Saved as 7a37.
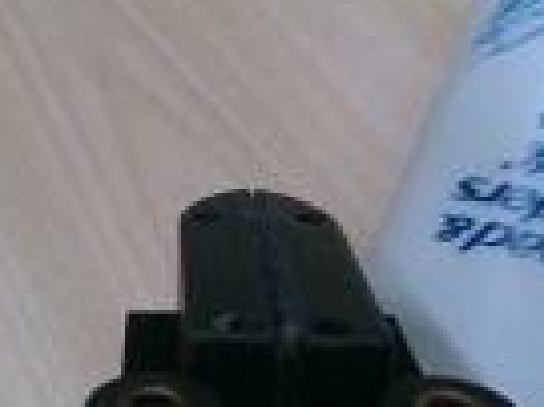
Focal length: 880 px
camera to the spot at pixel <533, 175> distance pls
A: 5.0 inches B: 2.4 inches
A
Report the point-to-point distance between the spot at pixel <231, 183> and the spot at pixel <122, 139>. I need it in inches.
1.0 inches
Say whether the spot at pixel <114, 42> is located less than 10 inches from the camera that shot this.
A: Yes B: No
A
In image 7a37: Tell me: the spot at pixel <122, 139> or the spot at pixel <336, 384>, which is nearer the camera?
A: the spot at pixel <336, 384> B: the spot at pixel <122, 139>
A
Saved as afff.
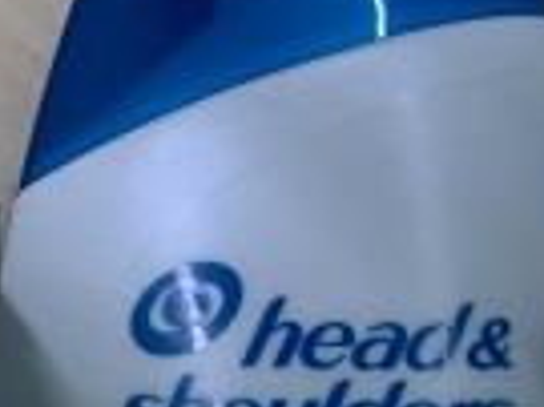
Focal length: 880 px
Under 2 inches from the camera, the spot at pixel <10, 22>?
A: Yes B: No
B
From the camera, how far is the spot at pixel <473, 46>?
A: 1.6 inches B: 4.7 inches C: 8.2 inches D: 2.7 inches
D
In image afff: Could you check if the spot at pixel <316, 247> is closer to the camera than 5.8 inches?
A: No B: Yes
B
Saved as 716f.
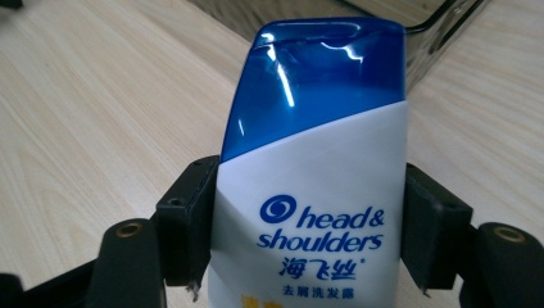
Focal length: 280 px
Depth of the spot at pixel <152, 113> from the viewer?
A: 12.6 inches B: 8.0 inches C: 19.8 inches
B
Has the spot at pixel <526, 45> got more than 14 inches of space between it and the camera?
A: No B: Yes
A
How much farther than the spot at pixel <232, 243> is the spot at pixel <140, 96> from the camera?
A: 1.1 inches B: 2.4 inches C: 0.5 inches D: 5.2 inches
D
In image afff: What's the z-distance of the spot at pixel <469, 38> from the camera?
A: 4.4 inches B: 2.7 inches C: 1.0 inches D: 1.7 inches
B
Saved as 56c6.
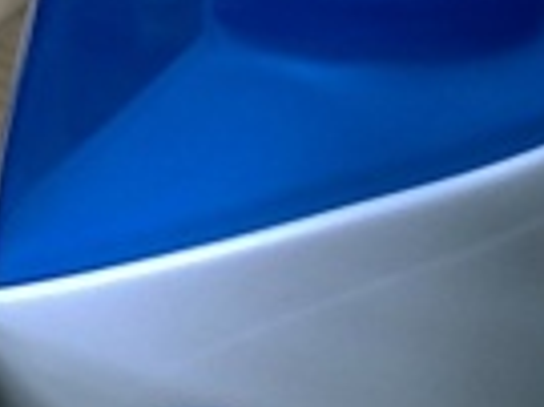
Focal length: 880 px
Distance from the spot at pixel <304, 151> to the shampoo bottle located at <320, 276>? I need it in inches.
0.4 inches
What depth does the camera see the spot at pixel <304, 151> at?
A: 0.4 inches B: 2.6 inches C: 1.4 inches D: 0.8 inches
B
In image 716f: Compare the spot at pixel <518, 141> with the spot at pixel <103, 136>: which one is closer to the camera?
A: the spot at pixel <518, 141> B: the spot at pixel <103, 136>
A
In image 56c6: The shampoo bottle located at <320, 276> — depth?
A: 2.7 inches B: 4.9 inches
A
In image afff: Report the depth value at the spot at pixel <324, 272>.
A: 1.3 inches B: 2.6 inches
B
